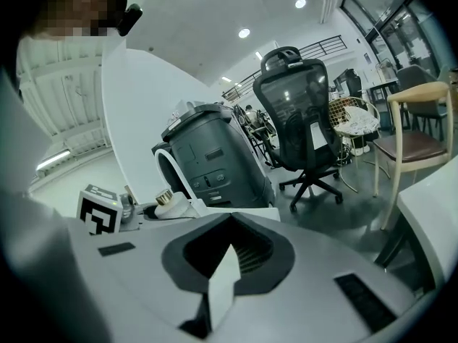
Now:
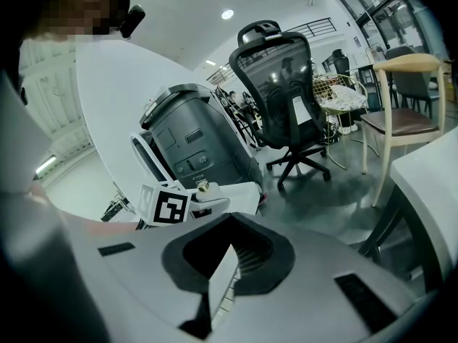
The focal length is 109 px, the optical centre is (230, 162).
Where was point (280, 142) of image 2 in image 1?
[296, 166]
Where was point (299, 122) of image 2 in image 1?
[315, 147]
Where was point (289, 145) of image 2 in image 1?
[304, 169]
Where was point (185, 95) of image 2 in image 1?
[208, 114]
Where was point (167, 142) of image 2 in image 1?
[187, 157]
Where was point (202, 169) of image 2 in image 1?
[218, 186]
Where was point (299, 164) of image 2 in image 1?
[312, 186]
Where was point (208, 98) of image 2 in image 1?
[229, 118]
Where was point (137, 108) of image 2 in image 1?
[157, 119]
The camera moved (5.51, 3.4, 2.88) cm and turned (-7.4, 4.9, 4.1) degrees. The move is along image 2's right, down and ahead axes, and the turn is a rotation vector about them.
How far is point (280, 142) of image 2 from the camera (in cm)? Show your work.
Same point in image 1: (296, 166)
Lens distortion: too large to triangulate
Depth by eye ≈ 67.3 cm
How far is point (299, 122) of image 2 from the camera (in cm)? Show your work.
Same point in image 1: (315, 147)
Lens distortion: too large to triangulate
Depth by eye ≈ 57.5 cm
